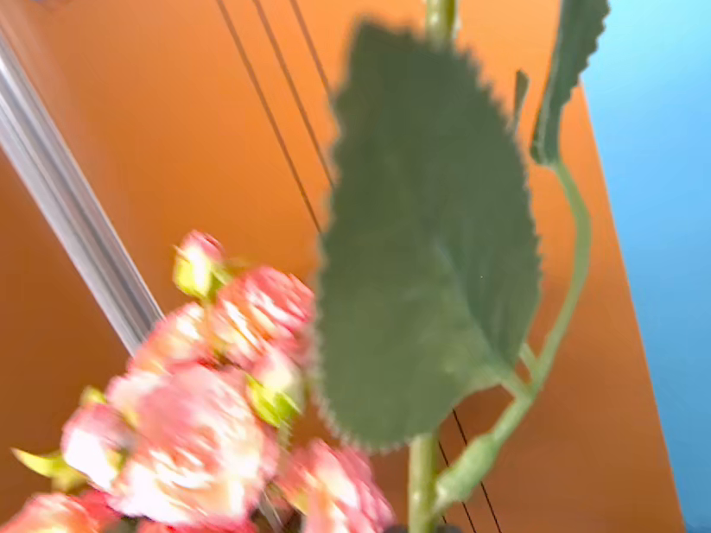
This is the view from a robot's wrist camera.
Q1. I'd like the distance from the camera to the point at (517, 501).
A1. 62.5 centimetres

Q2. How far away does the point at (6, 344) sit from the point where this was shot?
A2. 70.5 centimetres

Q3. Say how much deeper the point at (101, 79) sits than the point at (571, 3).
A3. 53.4 centimetres

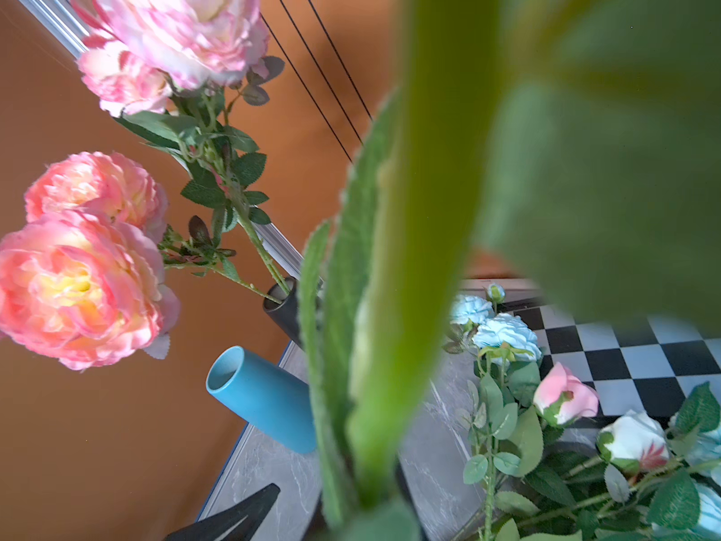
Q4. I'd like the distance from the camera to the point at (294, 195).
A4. 63.6 centimetres

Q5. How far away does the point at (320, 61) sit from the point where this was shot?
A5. 39.8 centimetres

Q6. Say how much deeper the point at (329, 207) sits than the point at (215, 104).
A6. 40.2 centimetres

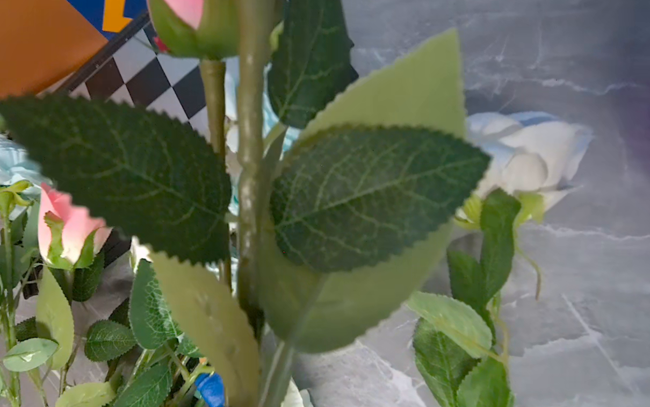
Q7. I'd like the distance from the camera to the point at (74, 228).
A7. 21.3 centimetres

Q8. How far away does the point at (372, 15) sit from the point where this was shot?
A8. 30.1 centimetres

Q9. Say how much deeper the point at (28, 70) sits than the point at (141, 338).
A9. 18.4 centimetres

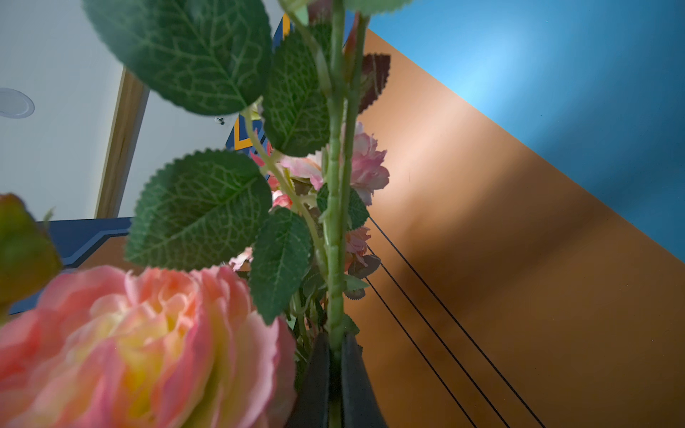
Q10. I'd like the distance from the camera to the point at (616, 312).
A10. 24.4 centimetres

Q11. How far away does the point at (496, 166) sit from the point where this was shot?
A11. 29.9 centimetres

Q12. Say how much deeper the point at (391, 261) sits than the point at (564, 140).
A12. 11.5 centimetres

